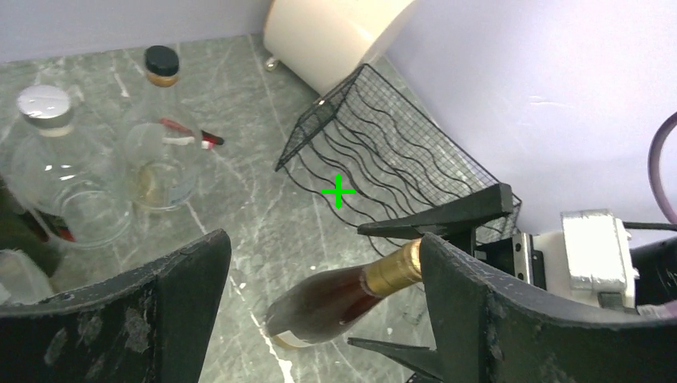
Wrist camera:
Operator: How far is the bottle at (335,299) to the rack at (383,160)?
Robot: 442 mm
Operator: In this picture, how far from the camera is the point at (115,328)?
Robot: 71 mm
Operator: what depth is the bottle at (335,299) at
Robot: 315 mm
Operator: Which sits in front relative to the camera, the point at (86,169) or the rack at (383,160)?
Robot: the point at (86,169)
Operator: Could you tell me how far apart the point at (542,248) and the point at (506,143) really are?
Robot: 637 mm
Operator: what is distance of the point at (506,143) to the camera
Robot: 790 mm
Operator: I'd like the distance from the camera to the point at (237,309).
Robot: 472 mm
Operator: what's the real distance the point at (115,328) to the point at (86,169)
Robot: 330 mm
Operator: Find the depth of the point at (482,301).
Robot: 83 mm
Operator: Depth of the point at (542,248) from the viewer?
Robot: 226 mm
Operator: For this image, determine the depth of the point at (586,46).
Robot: 614 mm
